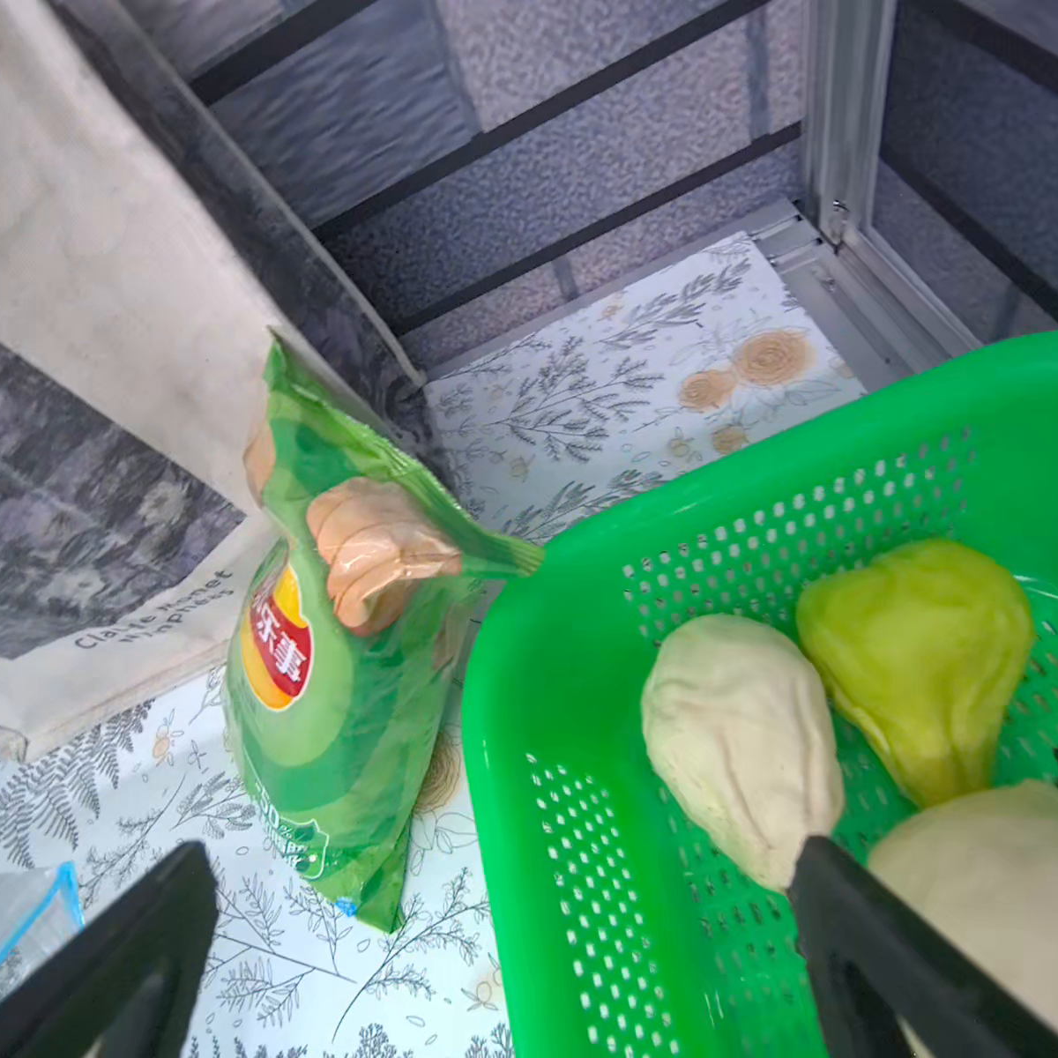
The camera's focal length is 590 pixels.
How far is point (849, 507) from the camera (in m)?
0.22
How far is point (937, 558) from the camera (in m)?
0.20
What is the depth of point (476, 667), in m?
0.21
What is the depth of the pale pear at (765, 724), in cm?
19.7
